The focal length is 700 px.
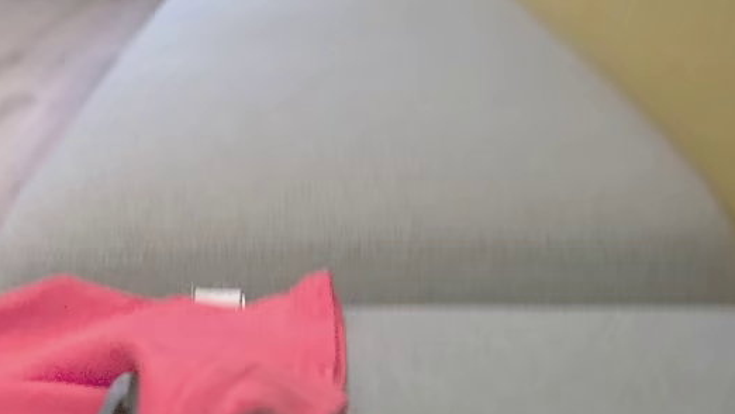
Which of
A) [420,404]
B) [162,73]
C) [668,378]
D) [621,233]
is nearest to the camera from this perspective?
[420,404]

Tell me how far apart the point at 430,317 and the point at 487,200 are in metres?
0.19

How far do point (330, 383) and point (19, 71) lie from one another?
219.6cm

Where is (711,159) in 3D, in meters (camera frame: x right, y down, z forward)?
(0.260, -0.031, 0.654)

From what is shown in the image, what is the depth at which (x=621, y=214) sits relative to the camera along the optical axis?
0.55 m

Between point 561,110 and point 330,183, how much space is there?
0.23 metres

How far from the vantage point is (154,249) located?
0.50 meters

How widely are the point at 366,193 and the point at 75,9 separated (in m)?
2.76

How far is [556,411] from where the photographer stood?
0.976 ft

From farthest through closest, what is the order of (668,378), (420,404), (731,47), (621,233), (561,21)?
1. (561,21)
2. (731,47)
3. (621,233)
4. (668,378)
5. (420,404)

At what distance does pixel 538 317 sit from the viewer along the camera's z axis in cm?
36.8

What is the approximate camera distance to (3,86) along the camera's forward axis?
6.528 ft

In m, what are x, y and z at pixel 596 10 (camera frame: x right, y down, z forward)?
(0.245, -0.215, 0.942)

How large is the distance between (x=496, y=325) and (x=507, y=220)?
0.18 m

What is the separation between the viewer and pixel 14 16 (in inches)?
112.24

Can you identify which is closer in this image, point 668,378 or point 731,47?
point 668,378

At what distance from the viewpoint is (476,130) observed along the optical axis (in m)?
0.63

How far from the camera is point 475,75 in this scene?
74.5cm

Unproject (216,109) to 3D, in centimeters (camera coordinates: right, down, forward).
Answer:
(-13.9, -9.3, 66.1)

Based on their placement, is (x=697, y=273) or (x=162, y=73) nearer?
(x=697, y=273)

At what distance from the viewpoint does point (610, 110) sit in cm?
69.7

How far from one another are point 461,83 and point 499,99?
1.78 inches

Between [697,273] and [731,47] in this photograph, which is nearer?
[697,273]
